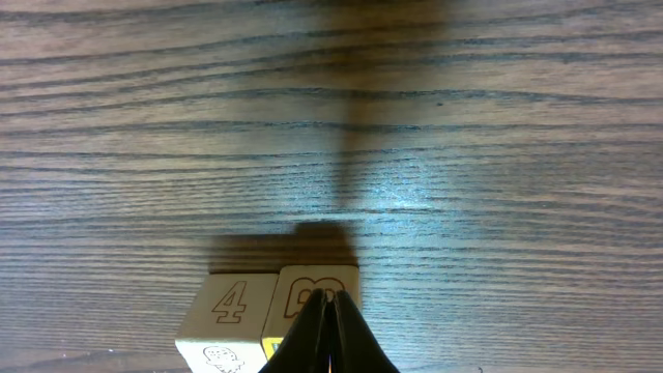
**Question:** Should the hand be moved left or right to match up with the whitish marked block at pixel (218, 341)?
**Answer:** left

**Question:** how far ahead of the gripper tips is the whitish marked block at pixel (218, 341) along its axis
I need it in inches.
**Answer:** 0.2

